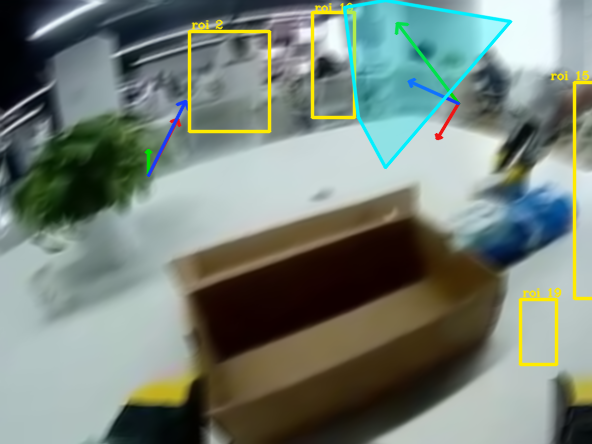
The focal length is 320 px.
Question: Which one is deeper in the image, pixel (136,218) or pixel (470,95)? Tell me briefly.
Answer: Given pixel (470,95) and pixel (136,218), the farther one from the lens is pixel (470,95).

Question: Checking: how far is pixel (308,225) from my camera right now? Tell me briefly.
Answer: From the viewpoint of this photo, pixel (308,225) is 509 mm away.

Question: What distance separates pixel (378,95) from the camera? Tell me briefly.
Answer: Seen from the camera, pixel (378,95) lies at a depth of 4373 mm.

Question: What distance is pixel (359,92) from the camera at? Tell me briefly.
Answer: The depth of pixel (359,92) is 3792 mm.

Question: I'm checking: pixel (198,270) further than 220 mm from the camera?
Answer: Yes.

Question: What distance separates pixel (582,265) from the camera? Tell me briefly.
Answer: The range from the camera to pixel (582,265) is 330 mm.

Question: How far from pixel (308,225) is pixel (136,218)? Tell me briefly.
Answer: Measured in 3D, the distance from pixel (136,218) to pixel (308,225) is 554 mm.

